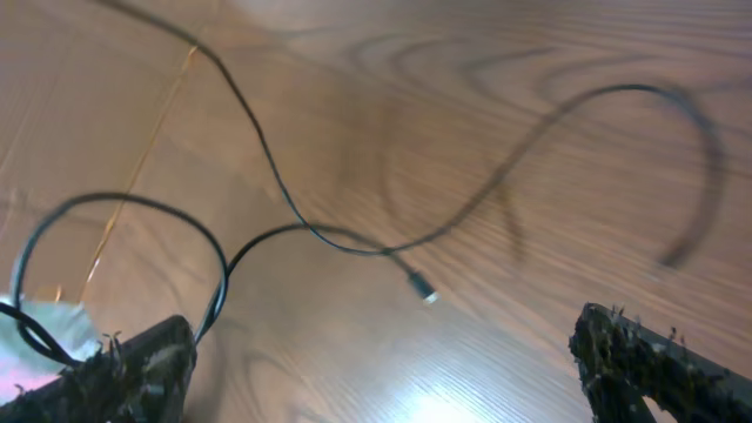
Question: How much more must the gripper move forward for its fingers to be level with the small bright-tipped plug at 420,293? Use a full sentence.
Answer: Along the tool axis, the small bright-tipped plug at 420,293 sits beyond the tool tip by 0.267 m.

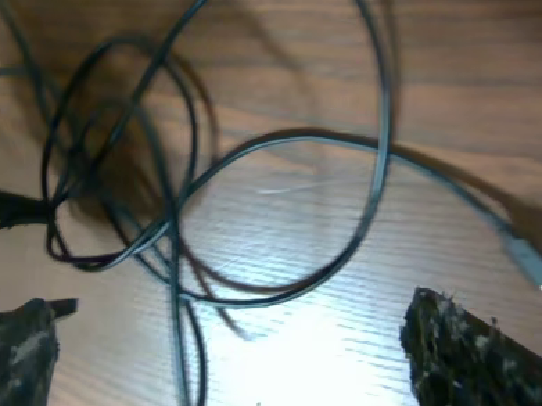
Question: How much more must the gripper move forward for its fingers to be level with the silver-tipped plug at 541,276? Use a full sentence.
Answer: Along the tool axis, the silver-tipped plug at 541,276 sits beyond the tool tip by 0.084 m.

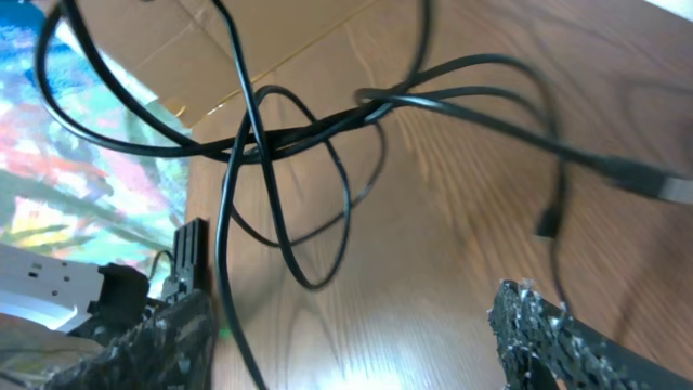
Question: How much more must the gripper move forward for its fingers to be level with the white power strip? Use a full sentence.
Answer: Along the tool axis, the white power strip sits beyond the tool tip by 0.214 m.

